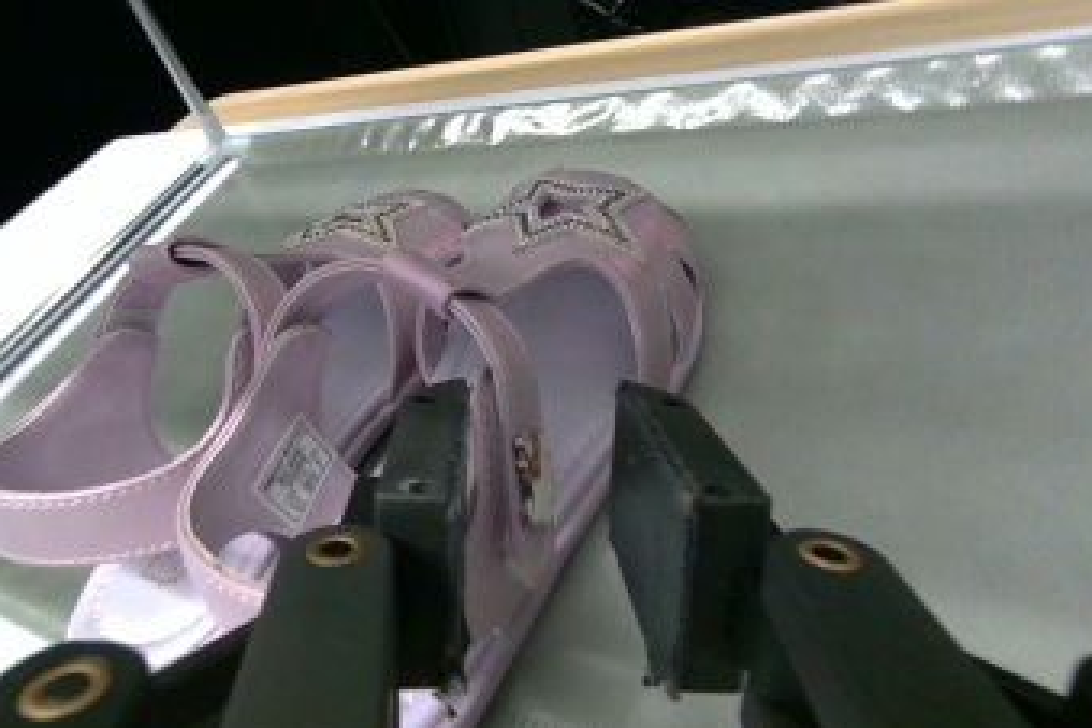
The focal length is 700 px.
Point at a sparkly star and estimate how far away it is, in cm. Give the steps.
Position in the image: (562, 204)
Edge pixels: (501, 208), (620, 216)
Size in pixels = √((620 - 501)² + (216 - 208)²) = 119 px
Real size ≈ 3.0 cm
Depth = focal length · real size / size in pixels = 700 · 3.0 / 119 = 17.6 cm
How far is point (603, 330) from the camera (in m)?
0.186
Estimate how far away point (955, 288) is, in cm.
17.3
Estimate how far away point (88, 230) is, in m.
0.399
